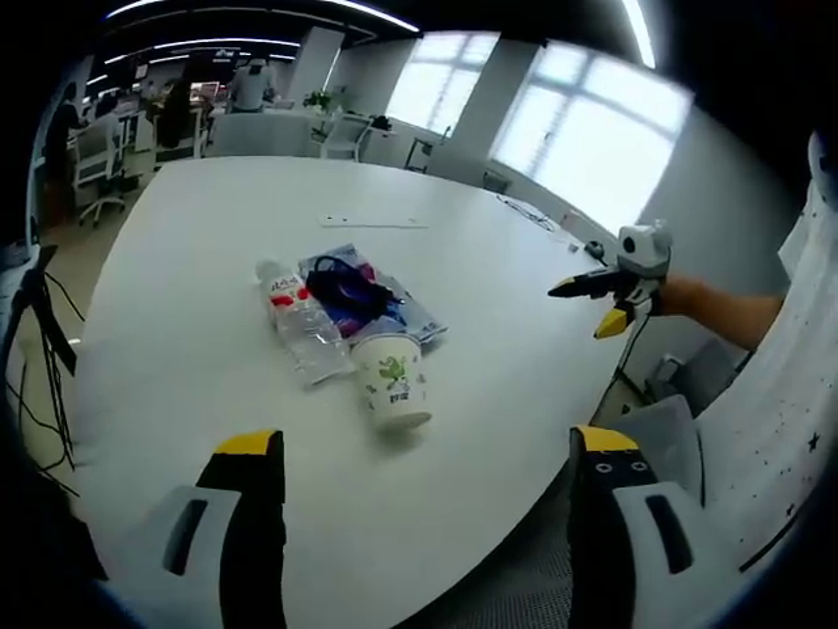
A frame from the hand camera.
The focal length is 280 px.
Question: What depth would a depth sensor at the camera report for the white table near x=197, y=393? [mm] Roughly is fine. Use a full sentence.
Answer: Seen from the camera, the white table near x=197, y=393 lies at a depth of 188 mm.

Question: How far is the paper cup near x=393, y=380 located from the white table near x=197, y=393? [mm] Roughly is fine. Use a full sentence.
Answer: The segment joining the paper cup near x=393, y=380 and the white table near x=197, y=393 has a length of 199 mm.

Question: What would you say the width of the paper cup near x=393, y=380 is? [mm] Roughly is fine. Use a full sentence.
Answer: The physical width of the paper cup near x=393, y=380 comes out to 58 mm.

